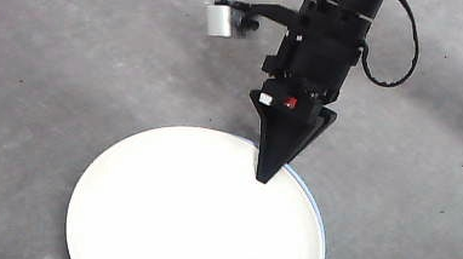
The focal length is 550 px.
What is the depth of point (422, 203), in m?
0.55
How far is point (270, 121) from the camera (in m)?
0.47
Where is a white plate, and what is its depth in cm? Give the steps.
Location: (201, 257)
Edge pixels: (67, 240), (324, 240)
Span in the image = 324 - 67 = 257 px
Physical span ≈ 21.9 cm
Distance = focal length · physical span / span in the image = 550 · 21.9 / 257 = 46.9 cm
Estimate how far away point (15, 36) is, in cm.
62.4
